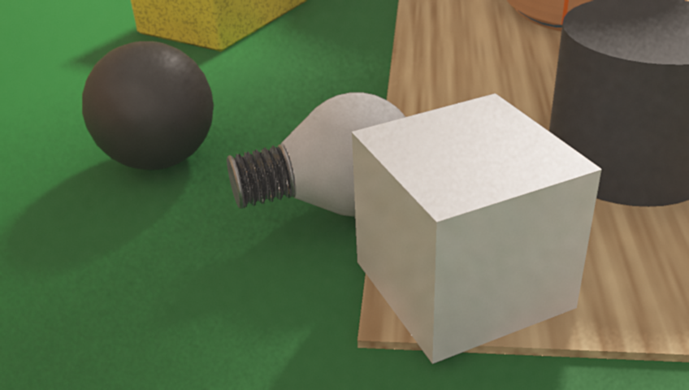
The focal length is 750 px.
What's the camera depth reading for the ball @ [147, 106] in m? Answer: 0.244 metres
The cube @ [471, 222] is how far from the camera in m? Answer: 0.167 metres
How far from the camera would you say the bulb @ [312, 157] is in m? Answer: 0.218 metres
